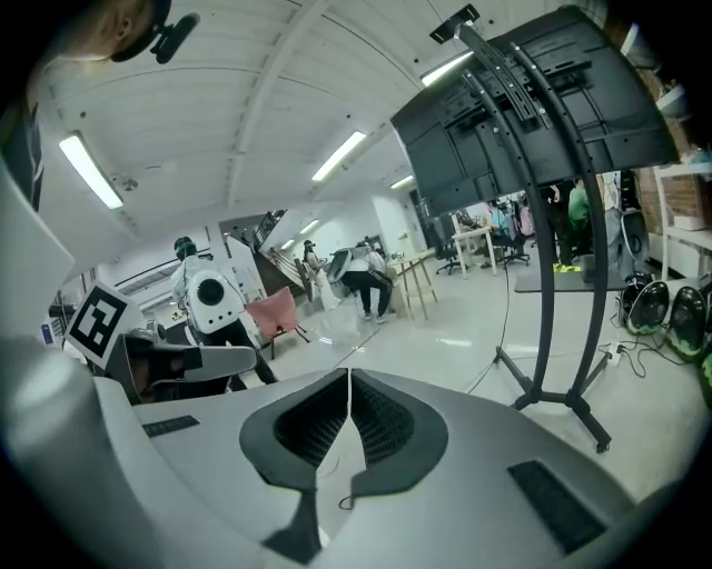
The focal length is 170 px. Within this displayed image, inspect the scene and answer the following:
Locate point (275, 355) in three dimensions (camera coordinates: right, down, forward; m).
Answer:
(-1.115, 1.027, 2.243)

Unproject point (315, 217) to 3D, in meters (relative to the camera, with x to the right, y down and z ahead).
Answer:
(-1.025, -1.911, 4.516)

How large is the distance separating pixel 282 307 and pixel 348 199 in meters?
3.56

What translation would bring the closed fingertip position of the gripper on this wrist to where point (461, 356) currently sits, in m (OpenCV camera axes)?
(0.833, 0.487, 0.984)

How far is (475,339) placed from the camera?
3.874ft

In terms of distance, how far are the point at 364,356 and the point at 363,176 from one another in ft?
13.55

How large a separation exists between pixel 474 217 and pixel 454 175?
7.052 feet

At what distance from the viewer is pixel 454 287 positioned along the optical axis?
2.42 metres

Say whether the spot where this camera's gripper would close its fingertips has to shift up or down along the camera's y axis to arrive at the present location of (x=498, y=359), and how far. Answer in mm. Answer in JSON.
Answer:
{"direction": "down", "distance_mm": 450}

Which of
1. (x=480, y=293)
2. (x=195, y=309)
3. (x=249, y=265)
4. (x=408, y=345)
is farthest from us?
(x=249, y=265)

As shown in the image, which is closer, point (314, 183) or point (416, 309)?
point (416, 309)

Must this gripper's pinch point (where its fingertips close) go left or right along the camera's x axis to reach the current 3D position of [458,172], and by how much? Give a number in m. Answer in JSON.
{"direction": "right", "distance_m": 0.495}

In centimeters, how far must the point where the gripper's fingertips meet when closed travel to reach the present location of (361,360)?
157.1

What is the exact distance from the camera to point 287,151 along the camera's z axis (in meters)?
2.13

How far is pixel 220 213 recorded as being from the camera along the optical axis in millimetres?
2682

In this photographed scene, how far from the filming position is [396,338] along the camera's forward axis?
1.70 meters

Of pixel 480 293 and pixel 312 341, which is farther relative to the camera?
pixel 312 341

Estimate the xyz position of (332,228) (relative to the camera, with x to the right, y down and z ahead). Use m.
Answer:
(-0.549, -1.580, 4.554)

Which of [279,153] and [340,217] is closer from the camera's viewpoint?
[279,153]

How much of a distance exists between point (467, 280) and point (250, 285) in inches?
216.68

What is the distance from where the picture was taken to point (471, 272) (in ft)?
9.02

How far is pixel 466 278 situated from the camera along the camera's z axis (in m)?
2.56

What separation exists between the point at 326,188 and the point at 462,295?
3380 millimetres

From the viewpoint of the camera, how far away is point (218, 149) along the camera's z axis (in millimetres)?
1483

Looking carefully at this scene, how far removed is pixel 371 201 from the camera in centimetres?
422.5

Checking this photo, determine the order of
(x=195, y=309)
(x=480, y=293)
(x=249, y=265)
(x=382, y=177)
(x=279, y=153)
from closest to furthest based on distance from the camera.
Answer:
(x=195, y=309), (x=480, y=293), (x=279, y=153), (x=382, y=177), (x=249, y=265)

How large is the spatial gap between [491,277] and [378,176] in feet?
12.17
